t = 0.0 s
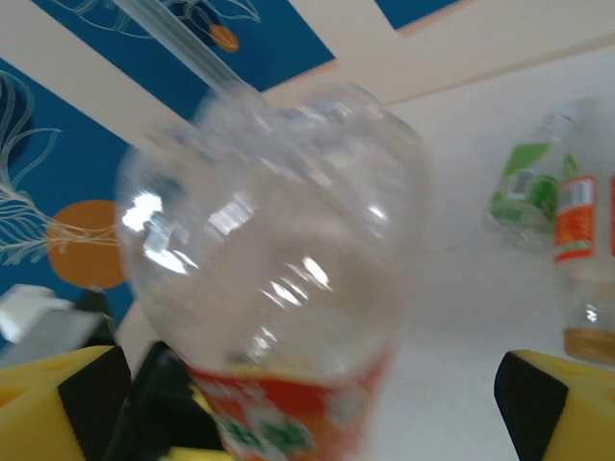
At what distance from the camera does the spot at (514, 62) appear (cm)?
52.0
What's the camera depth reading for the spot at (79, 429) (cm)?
7.7
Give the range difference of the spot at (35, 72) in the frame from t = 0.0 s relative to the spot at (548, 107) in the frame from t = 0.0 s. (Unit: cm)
14.7
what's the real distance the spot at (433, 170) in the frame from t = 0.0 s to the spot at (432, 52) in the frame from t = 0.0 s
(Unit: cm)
18.1
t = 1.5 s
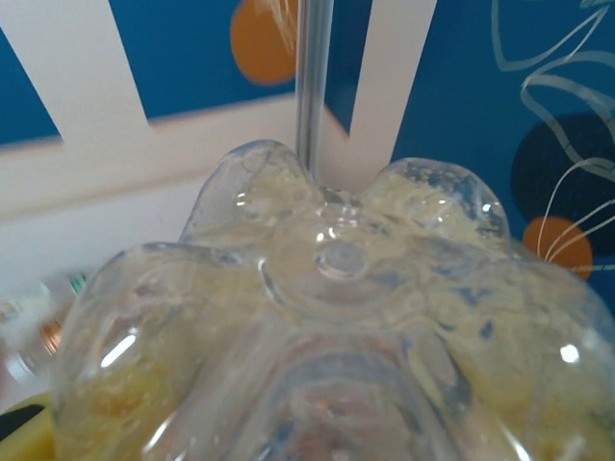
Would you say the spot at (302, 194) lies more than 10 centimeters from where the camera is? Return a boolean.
True
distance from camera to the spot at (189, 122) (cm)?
62.3
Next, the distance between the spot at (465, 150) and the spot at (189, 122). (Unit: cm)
44.4
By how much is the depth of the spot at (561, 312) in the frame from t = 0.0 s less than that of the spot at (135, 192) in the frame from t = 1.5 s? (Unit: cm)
33.0
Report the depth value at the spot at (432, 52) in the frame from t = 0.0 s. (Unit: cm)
55.9
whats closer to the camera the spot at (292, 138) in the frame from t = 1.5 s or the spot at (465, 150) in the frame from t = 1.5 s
spot at (465, 150) in the frame from t = 1.5 s
